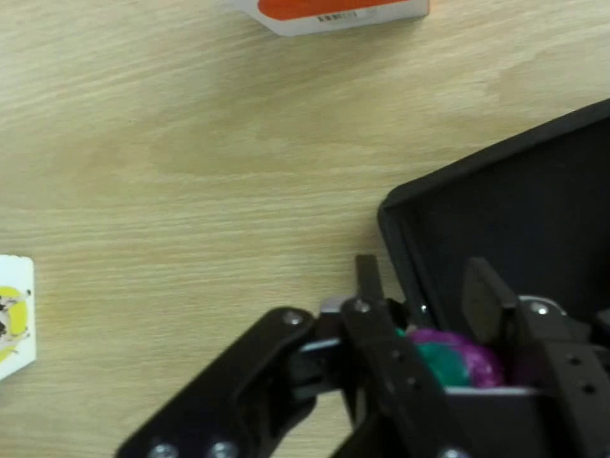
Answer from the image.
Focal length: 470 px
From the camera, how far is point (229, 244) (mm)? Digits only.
329
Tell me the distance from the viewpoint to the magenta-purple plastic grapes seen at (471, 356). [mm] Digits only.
131
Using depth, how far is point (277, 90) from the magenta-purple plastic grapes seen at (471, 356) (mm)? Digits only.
220
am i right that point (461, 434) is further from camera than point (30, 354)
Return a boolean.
False
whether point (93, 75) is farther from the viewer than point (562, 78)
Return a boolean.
True
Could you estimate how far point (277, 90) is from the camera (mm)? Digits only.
300
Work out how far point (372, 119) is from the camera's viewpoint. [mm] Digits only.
288
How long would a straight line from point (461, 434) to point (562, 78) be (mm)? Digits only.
251
